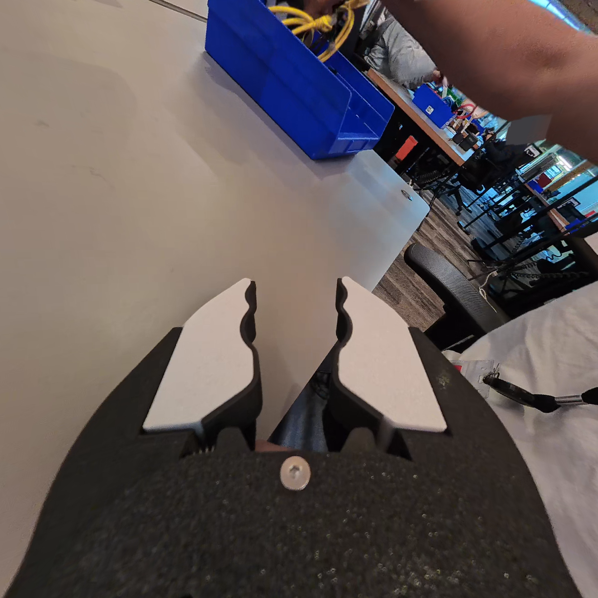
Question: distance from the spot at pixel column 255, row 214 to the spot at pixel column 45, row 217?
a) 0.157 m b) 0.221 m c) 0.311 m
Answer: a

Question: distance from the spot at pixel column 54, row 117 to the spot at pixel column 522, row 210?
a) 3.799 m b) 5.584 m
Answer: b

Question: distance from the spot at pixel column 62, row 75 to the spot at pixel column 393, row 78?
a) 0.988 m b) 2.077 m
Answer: b

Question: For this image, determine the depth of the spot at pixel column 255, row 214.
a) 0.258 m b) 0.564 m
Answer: a

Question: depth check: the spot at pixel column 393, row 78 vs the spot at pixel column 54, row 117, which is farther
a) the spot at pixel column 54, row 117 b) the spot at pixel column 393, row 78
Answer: b

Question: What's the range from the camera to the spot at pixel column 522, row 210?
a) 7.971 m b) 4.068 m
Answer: b

